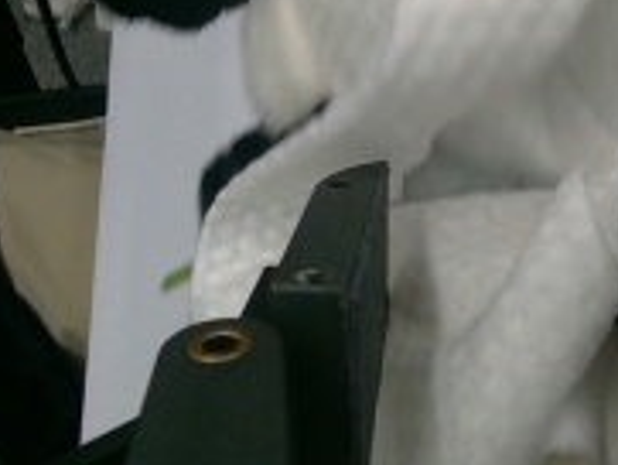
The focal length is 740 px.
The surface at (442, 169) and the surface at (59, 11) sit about 121 cm from each other.
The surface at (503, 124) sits 9 cm from the camera.
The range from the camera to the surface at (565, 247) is 9 cm.
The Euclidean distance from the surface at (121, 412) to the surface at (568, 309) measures 18 cm.
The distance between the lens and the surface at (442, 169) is 10 cm.
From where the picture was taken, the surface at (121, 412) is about 24 cm away.
